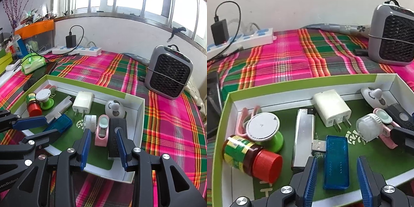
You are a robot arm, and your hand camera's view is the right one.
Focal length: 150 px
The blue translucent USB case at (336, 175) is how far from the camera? roughly 11.7 centimetres
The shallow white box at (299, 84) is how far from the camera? roughly 18.8 centimetres
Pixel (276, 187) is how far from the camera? roughly 12.4 centimetres
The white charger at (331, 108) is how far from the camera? roughly 16.8 centimetres
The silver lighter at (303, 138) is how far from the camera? roughly 15.1 centimetres
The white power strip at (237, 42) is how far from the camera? roughly 34.5 centimetres
